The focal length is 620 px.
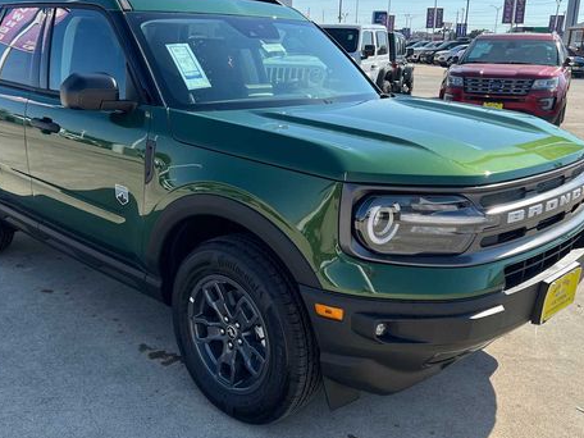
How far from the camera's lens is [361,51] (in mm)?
13647

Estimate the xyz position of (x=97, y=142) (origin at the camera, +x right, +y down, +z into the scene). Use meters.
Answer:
(-1.00, -0.39, 3.14)

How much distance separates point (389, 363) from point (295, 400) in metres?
0.49

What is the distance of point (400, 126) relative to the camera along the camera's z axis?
9.07ft

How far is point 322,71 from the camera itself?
3.70m

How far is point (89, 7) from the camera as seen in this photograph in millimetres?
3339

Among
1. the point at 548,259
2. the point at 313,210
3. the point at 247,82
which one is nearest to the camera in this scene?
the point at 313,210

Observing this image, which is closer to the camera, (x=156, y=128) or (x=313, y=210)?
(x=313, y=210)

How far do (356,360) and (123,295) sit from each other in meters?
2.33

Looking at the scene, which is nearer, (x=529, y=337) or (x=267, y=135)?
(x=267, y=135)

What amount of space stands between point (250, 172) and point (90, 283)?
2326 mm

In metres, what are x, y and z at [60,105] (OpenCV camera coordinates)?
(-1.30, -0.64, 3.42)

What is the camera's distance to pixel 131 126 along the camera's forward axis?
9.72 feet

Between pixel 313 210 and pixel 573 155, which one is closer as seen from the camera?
pixel 313 210

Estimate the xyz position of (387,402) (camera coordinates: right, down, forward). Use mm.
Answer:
(469, 905, 3031)

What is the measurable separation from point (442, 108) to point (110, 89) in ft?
5.73

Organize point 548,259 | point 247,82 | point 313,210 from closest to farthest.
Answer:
point 313,210
point 548,259
point 247,82

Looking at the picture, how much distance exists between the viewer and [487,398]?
308cm

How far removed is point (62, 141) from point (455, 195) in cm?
224

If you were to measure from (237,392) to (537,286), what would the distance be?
135 centimetres

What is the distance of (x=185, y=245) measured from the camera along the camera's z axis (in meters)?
2.97

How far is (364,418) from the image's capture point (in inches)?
114

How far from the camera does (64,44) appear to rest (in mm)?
3512
